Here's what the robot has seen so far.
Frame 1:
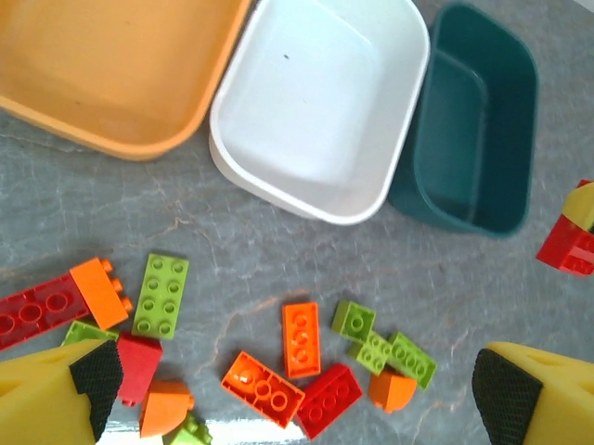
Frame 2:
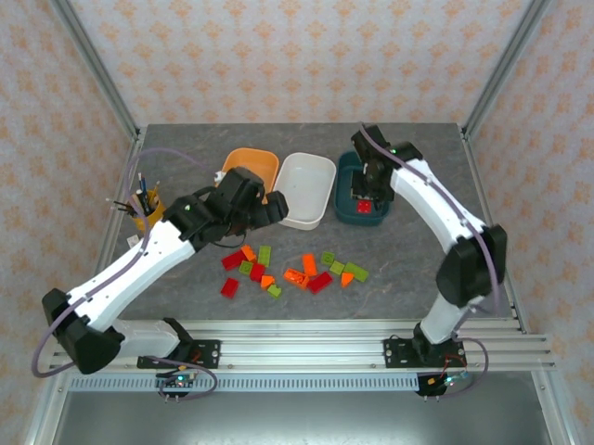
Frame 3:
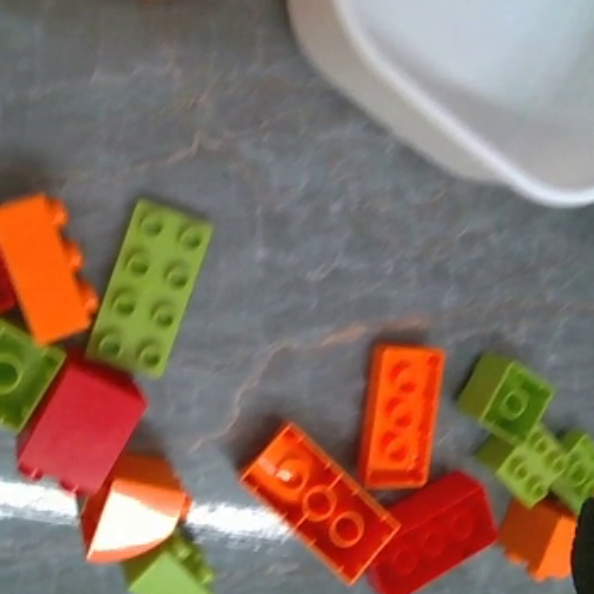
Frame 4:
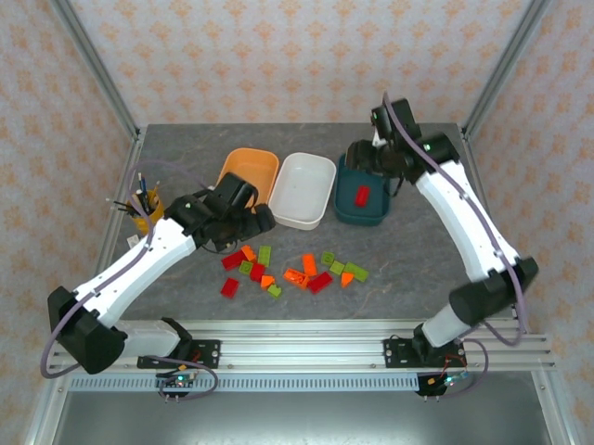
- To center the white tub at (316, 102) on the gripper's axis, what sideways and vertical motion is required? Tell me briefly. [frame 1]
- Shift 0.7 inches right and 0.8 inches up.
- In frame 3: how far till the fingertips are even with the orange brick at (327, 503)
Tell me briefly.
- 5.5 inches in the pointing direction.
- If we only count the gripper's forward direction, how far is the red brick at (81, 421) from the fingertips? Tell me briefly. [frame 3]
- Estimated 4.6 inches.
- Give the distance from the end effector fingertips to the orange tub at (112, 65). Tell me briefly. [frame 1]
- I estimate 11.8 inches.
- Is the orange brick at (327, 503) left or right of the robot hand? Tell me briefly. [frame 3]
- Going by the photo, right.
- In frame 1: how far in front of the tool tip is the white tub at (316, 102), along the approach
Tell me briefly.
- About 12.6 inches.
